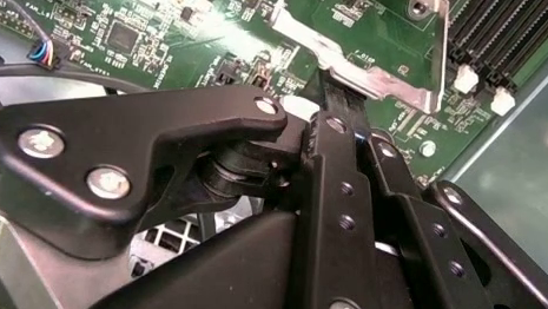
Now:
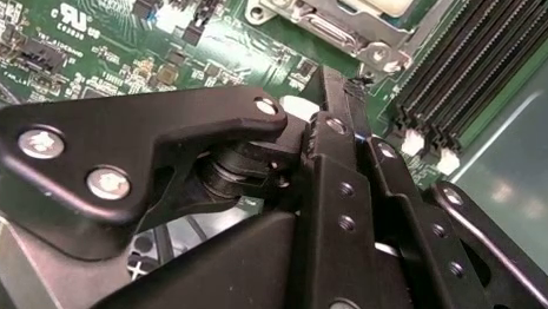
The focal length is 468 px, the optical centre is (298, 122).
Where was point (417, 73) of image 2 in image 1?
[472, 3]
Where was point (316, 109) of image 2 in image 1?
moved
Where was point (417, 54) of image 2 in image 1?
out of view
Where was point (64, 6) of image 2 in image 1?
out of view
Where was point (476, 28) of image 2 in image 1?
out of view
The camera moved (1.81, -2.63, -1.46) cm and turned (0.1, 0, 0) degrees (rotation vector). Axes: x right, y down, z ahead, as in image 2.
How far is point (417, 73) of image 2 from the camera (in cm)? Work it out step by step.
Match in image 1: (472, 3)
Lens distortion: small
Corrected for the turn = (472, 3) rotated by (-0.1, 0, 0) degrees = (472, 4)
Parallax in y = 4 - 73 = -69 px
Pixels from centre = 4 - 122 = -118 px
Depth = (focal length * move down - pixels from centre * move ahead) / parallax = (468 * (-2.63) - (-118) * (-1.46)) / (-69) = (-1230.84 - 172.28) / (-69) = -1403.12 / (-69) = 20.3 cm
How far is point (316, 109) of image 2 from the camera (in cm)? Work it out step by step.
Match in image 1: it moved, so can't triangulate
Estimated depth ≈ 14.1 cm
